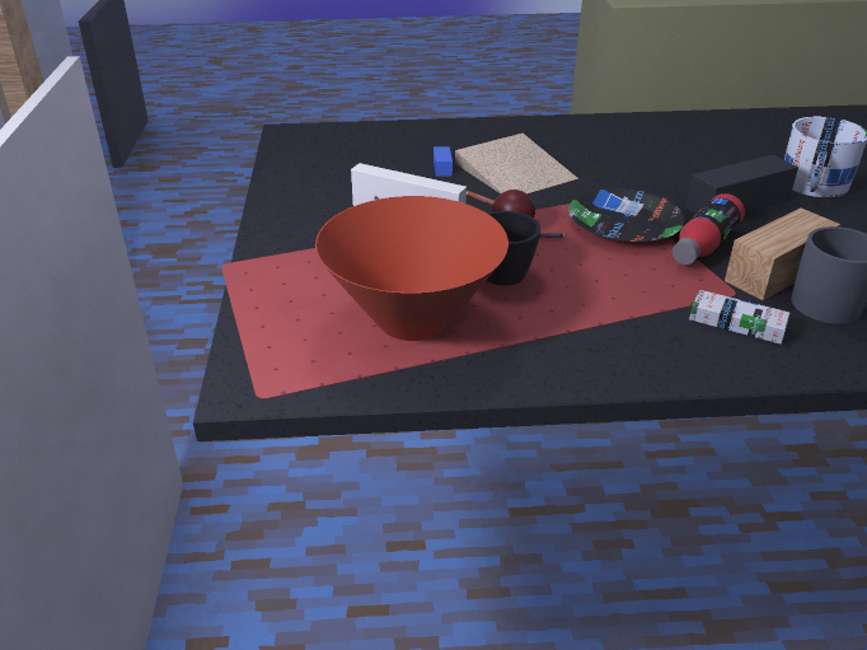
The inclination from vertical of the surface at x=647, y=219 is 90 deg.
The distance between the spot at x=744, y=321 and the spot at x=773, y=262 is 88mm.
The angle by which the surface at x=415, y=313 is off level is 59 deg.
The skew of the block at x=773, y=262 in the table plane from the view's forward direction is 53 deg.
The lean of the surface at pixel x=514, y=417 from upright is 0 deg.
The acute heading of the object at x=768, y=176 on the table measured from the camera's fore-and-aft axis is 63 deg.
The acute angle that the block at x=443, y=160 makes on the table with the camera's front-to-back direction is 4 deg.
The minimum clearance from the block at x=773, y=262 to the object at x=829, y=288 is 9mm.
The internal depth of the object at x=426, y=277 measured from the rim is 102mm.
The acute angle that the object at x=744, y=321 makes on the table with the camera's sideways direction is 27 deg.
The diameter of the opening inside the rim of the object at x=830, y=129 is 93mm.
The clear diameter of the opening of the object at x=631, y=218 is 142mm.
